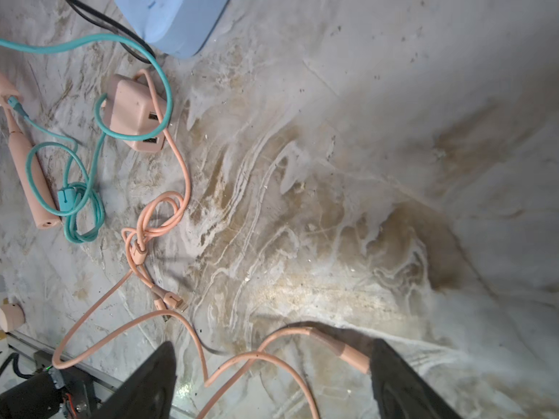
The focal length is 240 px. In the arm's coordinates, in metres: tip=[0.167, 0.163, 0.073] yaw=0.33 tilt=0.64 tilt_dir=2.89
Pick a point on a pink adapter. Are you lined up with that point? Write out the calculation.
Pink adapter: at (131, 118)
Where the gripper would land, going straight down: (329, 294)
Error right in the picture ≈ -0.145 m
Error up in the picture ≈ 0.107 m
Picture right, in the arm's axes = (cos(yaw), sin(yaw)) = (cos(0.33), sin(0.33)) = (0.946, 0.324)
Picture up, in the arm's axes = (-sin(yaw), cos(yaw)) = (-0.324, 0.946)
Move = error right * picture right + error up * picture up = -0.145 * (0.946, 0.324) + 0.107 * (-0.324, 0.946) = (-0.172, 0.054) m
Target = tip + move = (0.167, 0.163) + (-0.172, 0.054) = (-0.005, 0.217) m
Length of the move = sqrt((-0.172)^2 + 0.054^2) = 0.180 m
Lined up (within 0.02 m)? 0.180 >= 0.02, so no
